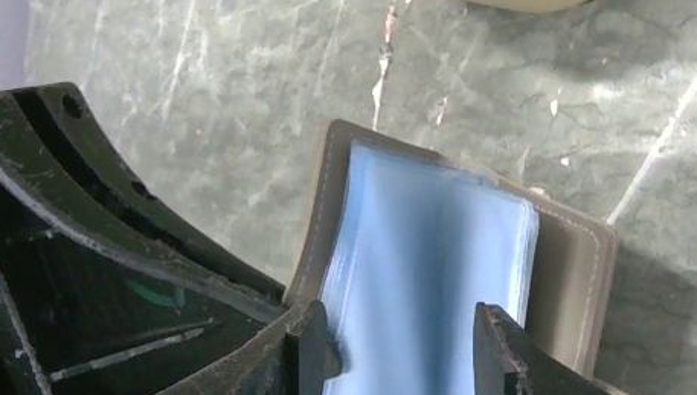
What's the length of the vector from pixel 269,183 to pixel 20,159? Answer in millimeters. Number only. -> 158
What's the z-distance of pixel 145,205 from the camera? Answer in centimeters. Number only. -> 21.1
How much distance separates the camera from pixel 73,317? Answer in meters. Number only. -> 0.198
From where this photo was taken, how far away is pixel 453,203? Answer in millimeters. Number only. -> 186
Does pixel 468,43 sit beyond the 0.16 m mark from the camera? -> Yes.
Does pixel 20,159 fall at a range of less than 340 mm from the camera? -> Yes.
